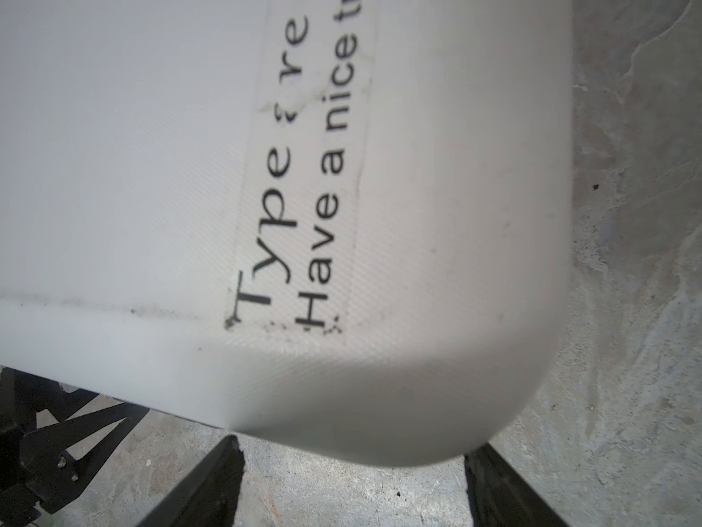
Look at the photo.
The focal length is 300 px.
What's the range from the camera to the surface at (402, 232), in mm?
Around 63 mm.
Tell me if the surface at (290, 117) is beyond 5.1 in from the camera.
No.
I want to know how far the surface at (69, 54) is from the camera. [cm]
Around 11.4 cm.
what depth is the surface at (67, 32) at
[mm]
Around 117 mm.
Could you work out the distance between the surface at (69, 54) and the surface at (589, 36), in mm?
Around 344 mm.
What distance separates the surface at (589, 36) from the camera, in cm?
Around 25.5 cm.
